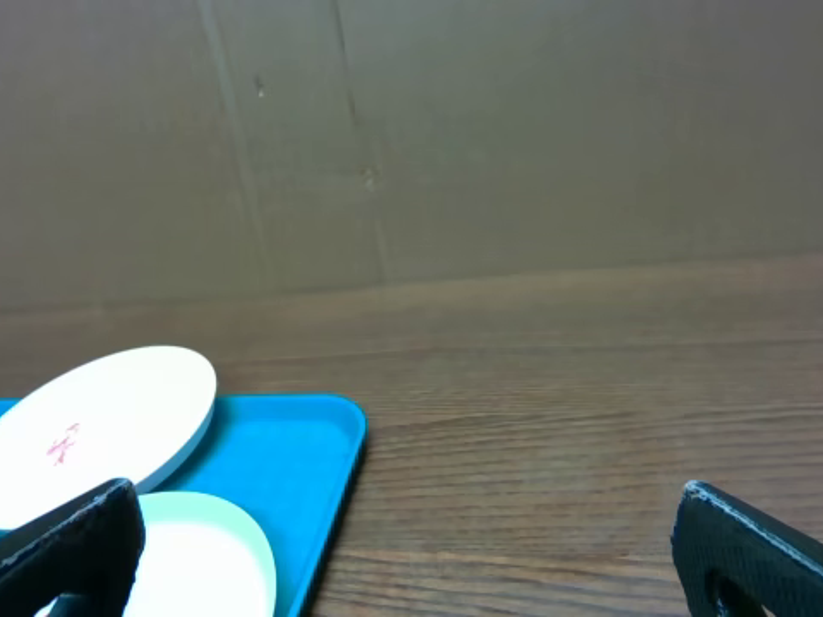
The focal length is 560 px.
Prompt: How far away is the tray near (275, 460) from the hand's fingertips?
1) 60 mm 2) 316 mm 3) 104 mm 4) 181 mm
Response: 2

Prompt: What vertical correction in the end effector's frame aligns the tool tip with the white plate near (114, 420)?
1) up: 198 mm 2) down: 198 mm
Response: 2

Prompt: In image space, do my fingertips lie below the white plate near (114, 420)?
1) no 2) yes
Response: 2

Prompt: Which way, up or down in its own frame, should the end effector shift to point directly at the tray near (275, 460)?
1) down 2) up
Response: 1

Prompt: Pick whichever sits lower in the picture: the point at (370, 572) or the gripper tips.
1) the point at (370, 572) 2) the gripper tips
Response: 1

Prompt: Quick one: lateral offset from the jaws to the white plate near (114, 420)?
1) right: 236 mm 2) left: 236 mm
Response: 2

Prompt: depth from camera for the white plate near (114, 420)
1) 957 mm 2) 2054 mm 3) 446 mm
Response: 3

